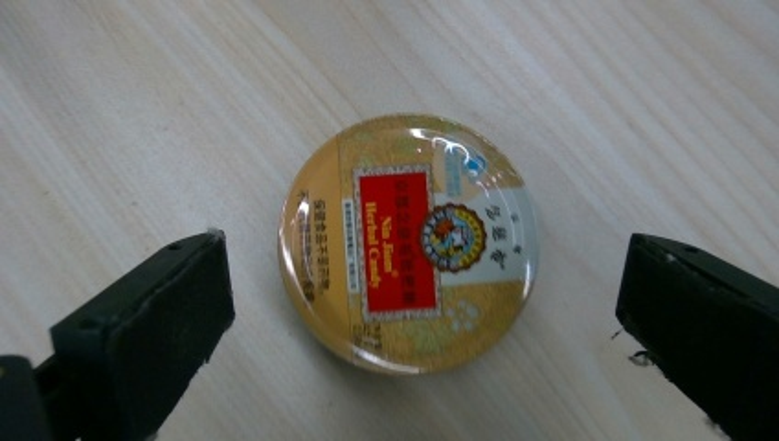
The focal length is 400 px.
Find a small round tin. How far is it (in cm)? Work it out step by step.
Location: (410, 245)
Edges: (408, 114), (408, 372)
Size in pixels = 372 - 114 = 258 px
Real size: about 6.9 cm
Distance = focal length * real size / size in pixels = 400 * 6.9 / 258 = 10.7 cm
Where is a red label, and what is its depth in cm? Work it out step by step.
Location: (394, 193)
Edges: (391, 176), (402, 311)
Size in pixels = sqrt((402 - 391)^2 + (311 - 176)^2) = 135 px
Real size: about 3.6 cm
Distance = focal length * real size / size in pixels = 400 * 3.6 / 135 = 10.7 cm
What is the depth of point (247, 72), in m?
0.13
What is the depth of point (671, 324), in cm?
7.6
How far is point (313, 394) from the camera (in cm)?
12.5
